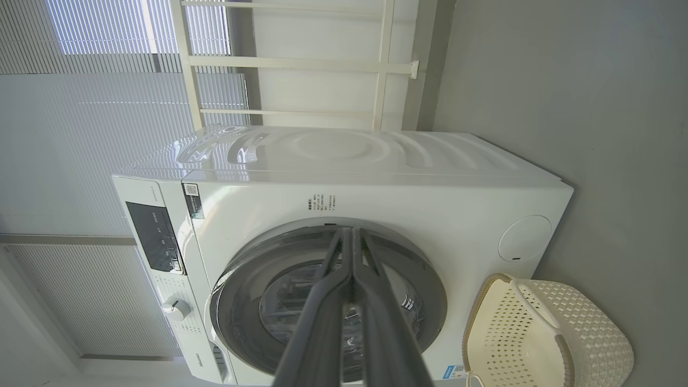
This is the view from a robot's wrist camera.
Find the depth of the dark panel at (x=156, y=236). [mm] Roughly is fine.
468 mm.
How far does the spot at pixel (x=110, y=205) sit from the spot at pixel (x=456, y=171) (mm)? Roughly is fine.
1647 mm.
The small qr label at (x=191, y=190) is how far from the camera (mm)? Roughly is fine.
421 mm.
In this picture, how far from the camera is the spot at pixel (x=145, y=323) (mm)? Roughly is fine.
1630 mm.
Depth reading at the spot at pixel (x=281, y=27) (mm)? Roughly is fine.
1070 mm.
